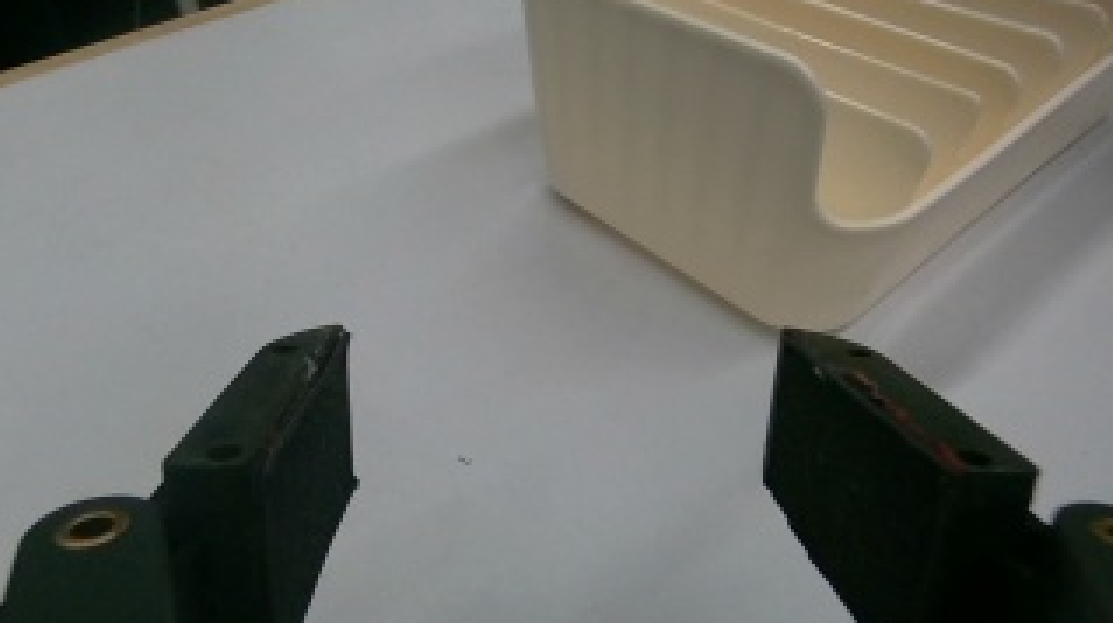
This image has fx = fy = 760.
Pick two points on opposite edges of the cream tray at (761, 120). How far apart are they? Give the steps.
Real size ≈ 20.0 cm
Edges: (544, 124), (1090, 124)
Size in pixels = 1090 - 544 = 546 px
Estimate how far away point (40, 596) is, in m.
0.059
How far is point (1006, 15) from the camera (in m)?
0.260
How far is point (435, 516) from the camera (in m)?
0.203
